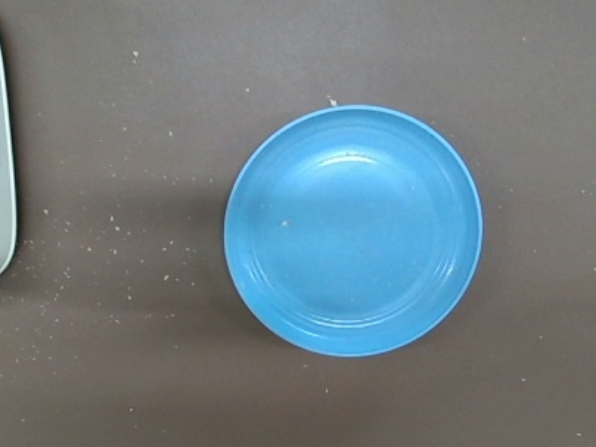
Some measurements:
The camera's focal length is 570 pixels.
Does the blue plate at (353, 222) fit in 5 inches of space side to side? (yes/no) No.
If I'm looking through this camera, how far away is the blue plate at (353, 222)? (Unit: inches) No need to be exact. Say it as you would aloud. Eighteen inches.
